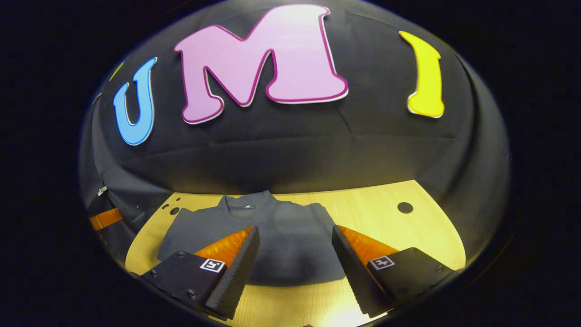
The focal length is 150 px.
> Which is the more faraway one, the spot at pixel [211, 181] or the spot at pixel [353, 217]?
The spot at pixel [211, 181].
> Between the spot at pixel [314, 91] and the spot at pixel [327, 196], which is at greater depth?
The spot at pixel [327, 196].
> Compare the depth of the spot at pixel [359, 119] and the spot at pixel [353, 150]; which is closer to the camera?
The spot at pixel [359, 119].
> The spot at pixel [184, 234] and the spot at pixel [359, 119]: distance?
59.5 centimetres.
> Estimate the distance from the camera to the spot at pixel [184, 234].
31.1 centimetres.
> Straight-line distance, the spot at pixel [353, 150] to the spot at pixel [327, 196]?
19.0 centimetres.
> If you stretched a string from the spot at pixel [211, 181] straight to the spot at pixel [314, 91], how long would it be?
42.2 centimetres.
